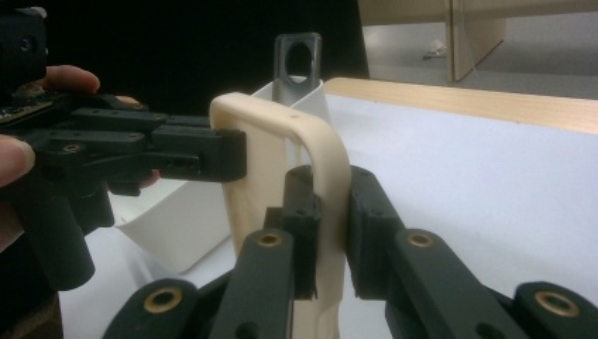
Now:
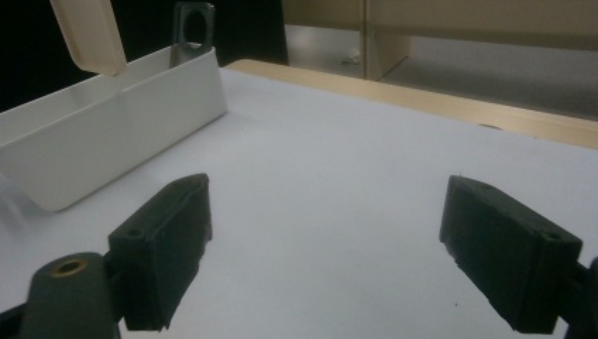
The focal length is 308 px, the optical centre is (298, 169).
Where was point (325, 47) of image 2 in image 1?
[402, 43]
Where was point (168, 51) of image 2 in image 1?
[270, 87]
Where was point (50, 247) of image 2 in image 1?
hidden
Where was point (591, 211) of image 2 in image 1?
out of view
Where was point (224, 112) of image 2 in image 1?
hidden
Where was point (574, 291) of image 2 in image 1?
on the gripper
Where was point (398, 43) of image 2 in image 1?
[491, 27]
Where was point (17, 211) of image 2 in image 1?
[146, 268]
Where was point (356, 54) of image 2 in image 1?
[438, 46]
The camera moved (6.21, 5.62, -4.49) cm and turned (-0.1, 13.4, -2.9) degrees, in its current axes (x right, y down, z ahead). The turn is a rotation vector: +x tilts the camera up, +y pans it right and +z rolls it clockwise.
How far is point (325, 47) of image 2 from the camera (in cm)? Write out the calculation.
Match in image 1: (402, 43)
Lens distortion: small
With the camera's turn undone = (402, 43) rotated by (0.1, -13.4, 2.9) degrees = (332, 52)
Disparity in x = 332 − 325 = 7 px, too small to triangulate
Depth ≈ 260.0 cm
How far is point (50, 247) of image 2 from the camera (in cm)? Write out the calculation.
Match in image 1: hidden, so can't triangulate
Depth ≈ 30.1 cm
